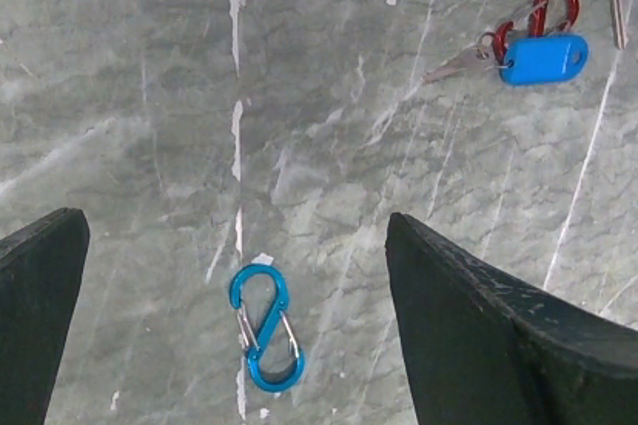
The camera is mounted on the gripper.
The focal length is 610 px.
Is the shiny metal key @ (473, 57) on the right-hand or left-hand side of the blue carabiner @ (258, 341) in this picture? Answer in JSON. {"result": "right"}
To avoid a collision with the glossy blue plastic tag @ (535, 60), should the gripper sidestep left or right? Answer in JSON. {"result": "left"}
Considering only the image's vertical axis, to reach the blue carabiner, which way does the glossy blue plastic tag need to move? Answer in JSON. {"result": "down"}
